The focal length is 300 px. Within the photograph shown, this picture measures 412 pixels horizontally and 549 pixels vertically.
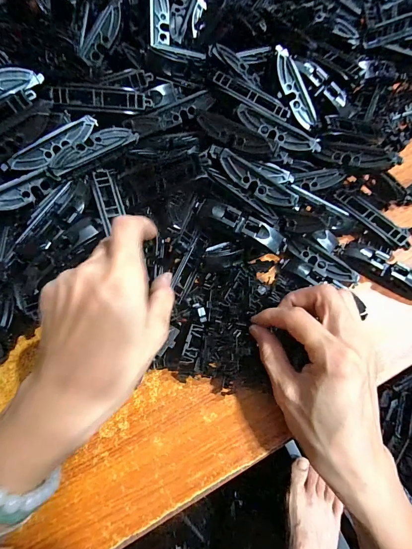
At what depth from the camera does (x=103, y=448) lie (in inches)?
8.96

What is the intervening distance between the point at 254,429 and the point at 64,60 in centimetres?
33.3

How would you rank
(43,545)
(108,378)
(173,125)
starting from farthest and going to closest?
1. (173,125)
2. (43,545)
3. (108,378)

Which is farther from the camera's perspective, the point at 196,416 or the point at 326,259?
the point at 326,259

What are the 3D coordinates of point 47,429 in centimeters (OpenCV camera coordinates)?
(-7.9, 7.8, 15.3)

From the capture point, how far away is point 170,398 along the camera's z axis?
239 millimetres

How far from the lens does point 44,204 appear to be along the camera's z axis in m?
0.24

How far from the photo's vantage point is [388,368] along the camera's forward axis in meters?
0.24

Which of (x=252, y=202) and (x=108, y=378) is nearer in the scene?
(x=108, y=378)

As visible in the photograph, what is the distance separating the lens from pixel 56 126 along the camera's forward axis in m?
0.25

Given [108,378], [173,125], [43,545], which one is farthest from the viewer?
[173,125]

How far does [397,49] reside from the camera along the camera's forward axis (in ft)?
1.22

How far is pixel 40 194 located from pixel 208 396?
0.21 metres

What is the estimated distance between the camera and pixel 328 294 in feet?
0.68

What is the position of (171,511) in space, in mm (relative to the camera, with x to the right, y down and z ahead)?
(-24, 164, 211)

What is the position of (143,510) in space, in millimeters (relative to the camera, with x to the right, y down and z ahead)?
(-44, 163, 211)

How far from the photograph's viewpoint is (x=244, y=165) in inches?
10.08

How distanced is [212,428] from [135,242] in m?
0.15

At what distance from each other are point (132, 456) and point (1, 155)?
0.25 metres

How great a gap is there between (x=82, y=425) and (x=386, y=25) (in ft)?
1.67

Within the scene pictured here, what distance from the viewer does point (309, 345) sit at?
0.19 metres

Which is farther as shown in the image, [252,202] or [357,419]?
[252,202]

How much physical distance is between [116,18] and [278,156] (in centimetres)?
18.5
